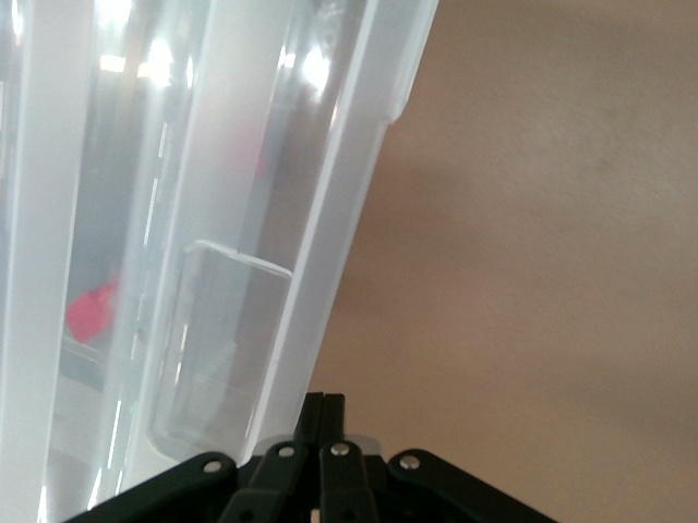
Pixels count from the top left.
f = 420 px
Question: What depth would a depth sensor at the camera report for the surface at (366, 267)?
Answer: The camera is 30.7 centimetres from the surface at (366, 267).

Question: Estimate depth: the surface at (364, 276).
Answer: 30.9 centimetres or so.

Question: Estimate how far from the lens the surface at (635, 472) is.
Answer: That's 30.4 centimetres.

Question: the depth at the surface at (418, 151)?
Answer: Depth: 28.2 centimetres.

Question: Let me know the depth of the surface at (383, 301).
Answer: About 31.1 centimetres.

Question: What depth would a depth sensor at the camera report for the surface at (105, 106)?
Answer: It's 23.9 centimetres away.

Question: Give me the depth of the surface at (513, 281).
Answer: Roughly 29.0 centimetres from the viewpoint.

